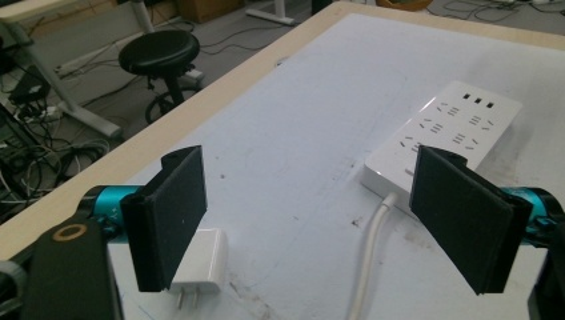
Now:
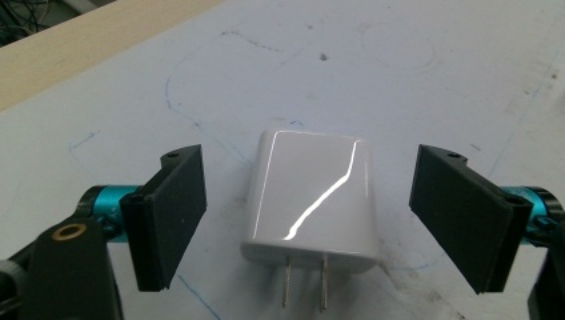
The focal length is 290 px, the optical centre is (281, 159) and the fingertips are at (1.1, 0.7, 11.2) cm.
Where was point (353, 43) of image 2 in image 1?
[241, 163]
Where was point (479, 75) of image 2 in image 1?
[308, 172]
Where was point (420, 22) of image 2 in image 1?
[283, 141]
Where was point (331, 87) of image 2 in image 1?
[223, 195]
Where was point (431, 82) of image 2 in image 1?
[280, 182]
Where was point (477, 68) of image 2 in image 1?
[309, 168]
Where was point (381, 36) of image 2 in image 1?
[258, 156]
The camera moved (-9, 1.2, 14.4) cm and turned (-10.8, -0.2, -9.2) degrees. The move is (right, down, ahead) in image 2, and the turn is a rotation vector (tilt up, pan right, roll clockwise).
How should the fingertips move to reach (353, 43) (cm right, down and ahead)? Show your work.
Match in image 1: (241, 163)
Lens distortion: small
With the camera's turn undone = (241, 163) rotated by (10.8, 0.2, 9.2) degrees = (246, 102)
Shift in x = 246 - 353 = -107 px
Pixels from centre = 246 - 281 = -35 px
Depth = (focal length × move right - pixels from centre × move ahead) / shift = (290 × (-9) - (-35) × 14.4) / (-107) = (-2610 - (-504)) / (-107) = -2106 / (-107) = 19.7 cm
Right of the camera = (x - centre x) × depth / focal length = (353 - 281) × 19.7 / 290 = 4.9 cm
Down from the camera = (y - centre y) × depth / focal length = (43 - 159) × 19.7 / 290 = -7.9 cm
Offset = (right, down, depth) - fingertips = (4.9, -7.9, 19.7) - (1.1, 0.7, 11.2) = (3.8, -8.6, 8.5) cm
Between the fingers? no
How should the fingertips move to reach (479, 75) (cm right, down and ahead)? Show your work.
Match in image 1: (308, 172)
Lens distortion: small
With the camera's turn undone = (308, 172) rotated by (10.8, 0.2, 9.2) degrees = (311, 122)
Shift in x = 311 - 479 = -168 px
Pixels from centre = 311 - 281 = 30 px
Depth = (focal length × move right - pixels from centre × move ahead) / shift = (290 × (-9) - 30 × 14.4) / (-168) = (-2610 - 432) / (-168) = -3042 / (-168) = 18.1 cm
Right of the camera ≈ 12.5 cm
Down from the camera ≈ -5.3 cm
Offset = (right, down, depth) - fingertips = (12.5, -5.3, 18.1) - (1.1, 0.7, 11.2) = (11.4, -6.0, 6.9) cm
Between the fingers? no
